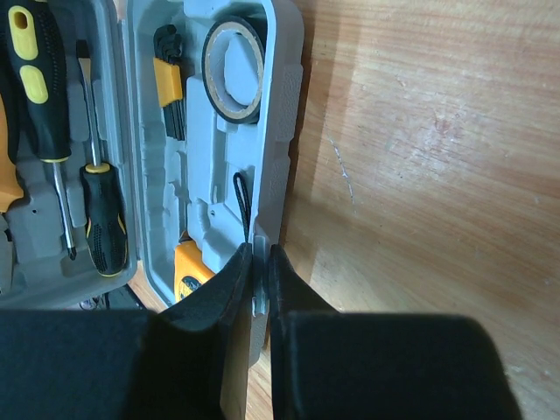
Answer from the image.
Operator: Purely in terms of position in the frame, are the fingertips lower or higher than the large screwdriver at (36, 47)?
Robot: Lower
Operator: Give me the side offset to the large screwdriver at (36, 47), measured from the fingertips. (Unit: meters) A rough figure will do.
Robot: Left: 0.11 m
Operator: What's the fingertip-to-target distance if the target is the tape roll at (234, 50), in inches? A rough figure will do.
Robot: About 3 in
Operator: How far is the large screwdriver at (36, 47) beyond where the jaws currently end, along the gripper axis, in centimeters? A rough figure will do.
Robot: About 9 cm
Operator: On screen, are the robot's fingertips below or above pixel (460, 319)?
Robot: Above
